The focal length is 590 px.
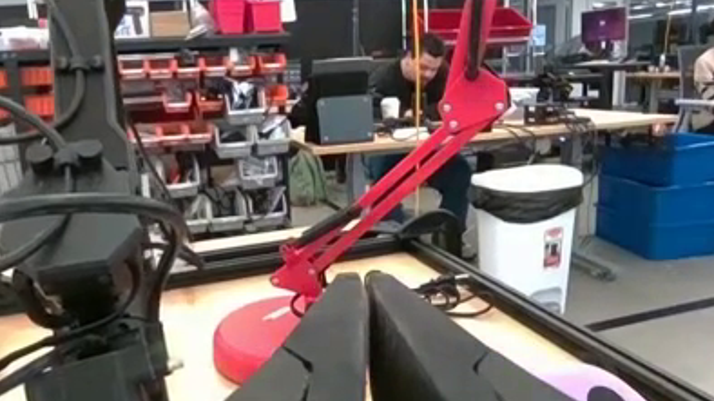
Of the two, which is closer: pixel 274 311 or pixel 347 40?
pixel 274 311

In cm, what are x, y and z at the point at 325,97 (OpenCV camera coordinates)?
(-12.7, -39.1, 223.1)

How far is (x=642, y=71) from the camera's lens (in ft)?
15.881

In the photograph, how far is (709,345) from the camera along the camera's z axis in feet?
6.953

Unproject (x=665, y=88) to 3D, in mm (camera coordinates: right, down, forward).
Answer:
(2454, -900, 4924)

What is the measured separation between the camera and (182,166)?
88.10 inches

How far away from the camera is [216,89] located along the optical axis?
218.3 cm

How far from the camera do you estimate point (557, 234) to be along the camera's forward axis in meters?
2.281

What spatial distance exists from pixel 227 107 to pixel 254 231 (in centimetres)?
48.4

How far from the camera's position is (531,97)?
277.2 centimetres

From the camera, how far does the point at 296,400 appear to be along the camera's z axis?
0.200 ft

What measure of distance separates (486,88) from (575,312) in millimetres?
2150

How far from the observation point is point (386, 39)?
477.6cm

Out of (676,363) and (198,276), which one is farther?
(676,363)

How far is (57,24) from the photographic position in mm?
388

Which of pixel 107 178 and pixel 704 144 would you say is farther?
pixel 704 144

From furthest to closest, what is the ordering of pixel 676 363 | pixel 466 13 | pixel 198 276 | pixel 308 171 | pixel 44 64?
1. pixel 308 171
2. pixel 44 64
3. pixel 676 363
4. pixel 198 276
5. pixel 466 13

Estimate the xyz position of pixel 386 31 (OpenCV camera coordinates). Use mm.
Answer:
(224, -1354, 4770)

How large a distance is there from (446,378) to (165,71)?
2.206m

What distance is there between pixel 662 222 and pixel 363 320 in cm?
313.4

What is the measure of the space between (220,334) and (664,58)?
17.756 ft

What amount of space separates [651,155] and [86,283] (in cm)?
300.7

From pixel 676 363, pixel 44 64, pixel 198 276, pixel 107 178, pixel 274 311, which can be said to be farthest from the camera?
pixel 44 64
